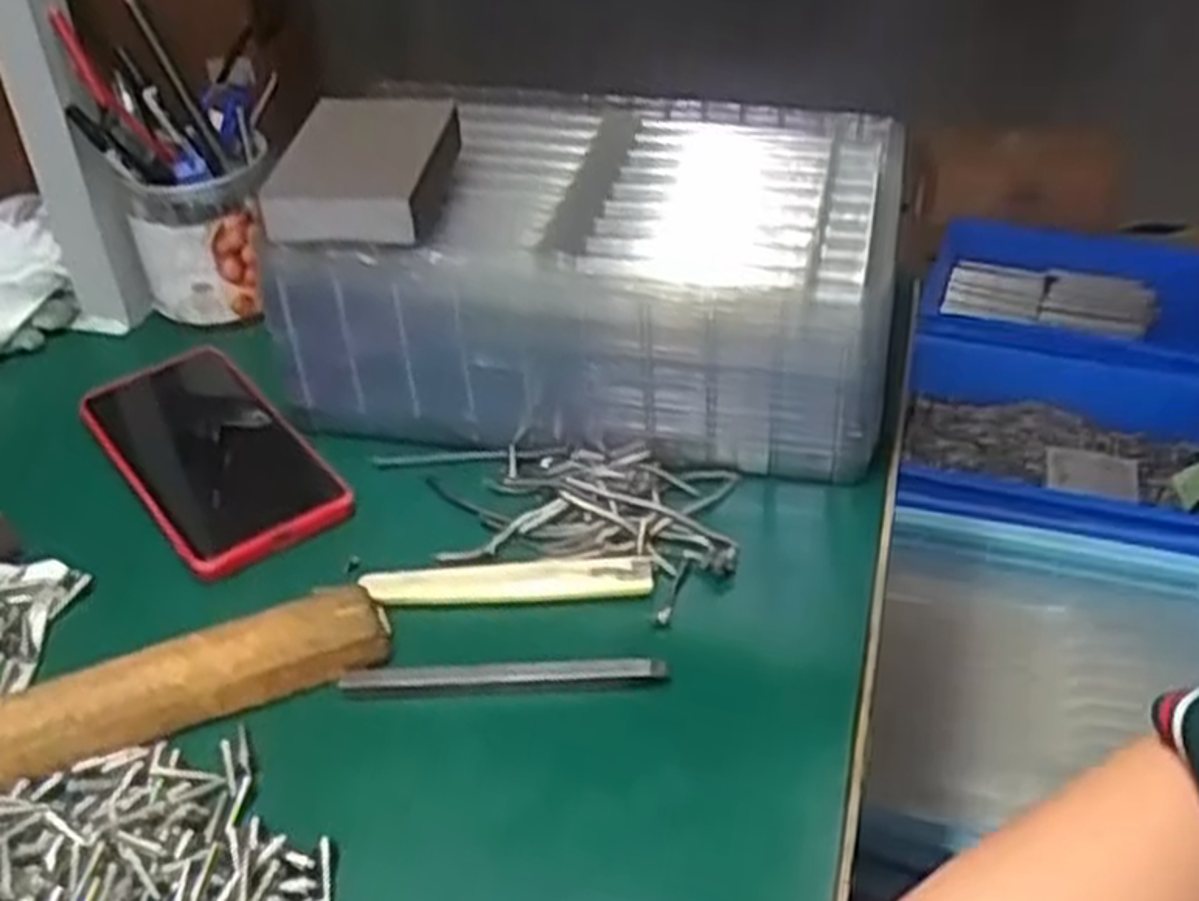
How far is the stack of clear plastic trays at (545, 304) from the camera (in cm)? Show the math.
Opposite edges: (265, 250), (891, 300)
Real size ≈ 31.4 cm
Apparent size = √((891 − 265)² + (300 − 250)²) = 628 px
Focal length ≈ 1250 px
Depth = focal length × real size / apparent size = 1250 × 31.4 / 628 = 62.5 cm
